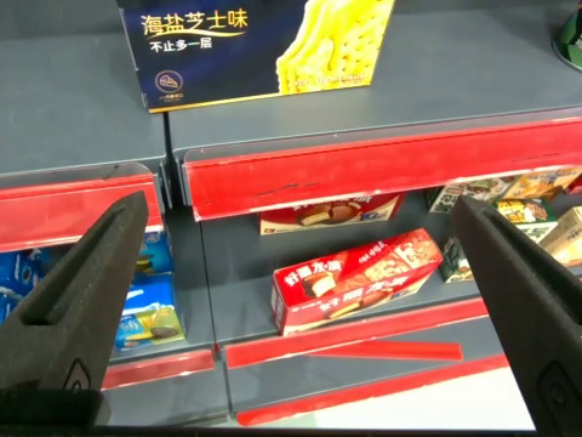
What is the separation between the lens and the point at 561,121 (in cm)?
27.7

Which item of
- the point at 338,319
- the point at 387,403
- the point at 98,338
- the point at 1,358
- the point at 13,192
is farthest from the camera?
the point at 387,403

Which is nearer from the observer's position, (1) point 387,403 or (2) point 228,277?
(2) point 228,277

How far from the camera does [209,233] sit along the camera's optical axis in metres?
0.644

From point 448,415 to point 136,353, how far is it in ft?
2.646

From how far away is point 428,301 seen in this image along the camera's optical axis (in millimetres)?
609

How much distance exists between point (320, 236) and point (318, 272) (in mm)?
152

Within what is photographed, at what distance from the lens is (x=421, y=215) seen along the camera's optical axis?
0.691 meters

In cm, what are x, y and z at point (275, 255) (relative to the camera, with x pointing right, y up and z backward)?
(-2.6, -5.9, -63.3)

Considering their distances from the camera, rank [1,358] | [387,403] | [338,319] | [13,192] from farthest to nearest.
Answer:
[387,403], [338,319], [13,192], [1,358]

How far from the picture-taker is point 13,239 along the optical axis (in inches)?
8.80

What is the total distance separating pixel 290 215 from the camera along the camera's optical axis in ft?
2.048

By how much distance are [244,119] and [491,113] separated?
0.165 meters

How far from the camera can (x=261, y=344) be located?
0.565 m

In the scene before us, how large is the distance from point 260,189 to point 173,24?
0.339ft

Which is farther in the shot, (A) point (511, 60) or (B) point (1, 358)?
(A) point (511, 60)

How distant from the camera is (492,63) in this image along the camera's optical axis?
0.986ft

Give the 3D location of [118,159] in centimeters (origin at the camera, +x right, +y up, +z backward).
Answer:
(-11.0, 3.7, -24.5)

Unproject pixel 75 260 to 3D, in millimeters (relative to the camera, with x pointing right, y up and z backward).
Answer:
(-48, -9, -85)

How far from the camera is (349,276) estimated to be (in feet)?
1.681

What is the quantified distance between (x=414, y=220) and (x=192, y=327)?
0.402 m

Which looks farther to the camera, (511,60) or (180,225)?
(180,225)

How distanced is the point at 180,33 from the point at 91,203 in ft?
0.357
